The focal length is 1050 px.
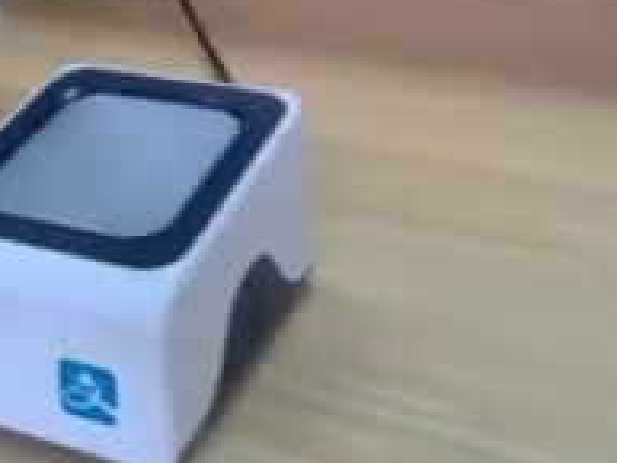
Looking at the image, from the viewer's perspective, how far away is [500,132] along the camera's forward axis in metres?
0.451

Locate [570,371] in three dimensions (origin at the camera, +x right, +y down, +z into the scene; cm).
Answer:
(7.7, 4.1, 32.2)

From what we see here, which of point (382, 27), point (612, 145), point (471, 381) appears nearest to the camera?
point (471, 381)

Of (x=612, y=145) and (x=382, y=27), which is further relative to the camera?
(x=382, y=27)

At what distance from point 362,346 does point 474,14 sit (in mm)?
289

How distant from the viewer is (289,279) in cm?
33.8

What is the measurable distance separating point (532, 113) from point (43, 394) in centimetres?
26.8

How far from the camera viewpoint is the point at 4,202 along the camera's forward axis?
29.1 centimetres

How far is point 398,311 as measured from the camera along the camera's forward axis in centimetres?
34.7

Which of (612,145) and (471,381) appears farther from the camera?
(612,145)

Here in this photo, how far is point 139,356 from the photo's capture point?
262 mm

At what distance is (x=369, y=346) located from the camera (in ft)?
1.093

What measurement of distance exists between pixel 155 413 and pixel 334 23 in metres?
0.335

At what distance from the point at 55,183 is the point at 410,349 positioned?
0.391 ft

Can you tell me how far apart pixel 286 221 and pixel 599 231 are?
126 mm

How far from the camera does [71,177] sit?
0.299 meters

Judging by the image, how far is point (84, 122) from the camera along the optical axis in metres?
0.323

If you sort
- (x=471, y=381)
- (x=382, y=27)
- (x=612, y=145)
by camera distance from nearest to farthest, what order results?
(x=471, y=381), (x=612, y=145), (x=382, y=27)

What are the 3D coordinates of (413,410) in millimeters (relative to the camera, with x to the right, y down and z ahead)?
(30, 50, 310)

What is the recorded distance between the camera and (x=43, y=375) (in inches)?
10.88

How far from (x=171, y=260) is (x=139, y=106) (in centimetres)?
8.2

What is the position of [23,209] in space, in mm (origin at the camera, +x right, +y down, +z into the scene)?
(-79, -6, 287)
